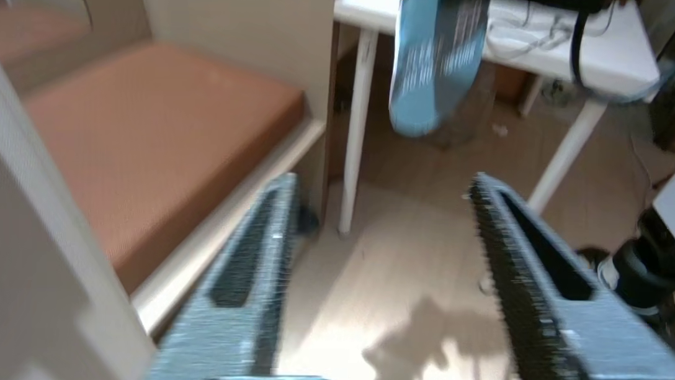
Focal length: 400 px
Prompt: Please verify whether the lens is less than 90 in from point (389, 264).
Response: yes

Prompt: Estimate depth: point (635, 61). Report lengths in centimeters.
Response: around 70.0 cm

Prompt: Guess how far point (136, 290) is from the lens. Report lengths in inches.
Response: around 23.9 in

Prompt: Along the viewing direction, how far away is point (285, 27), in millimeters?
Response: around 871 mm

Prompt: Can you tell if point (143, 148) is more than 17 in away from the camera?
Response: yes

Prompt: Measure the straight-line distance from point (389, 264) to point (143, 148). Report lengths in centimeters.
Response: around 77.1 cm

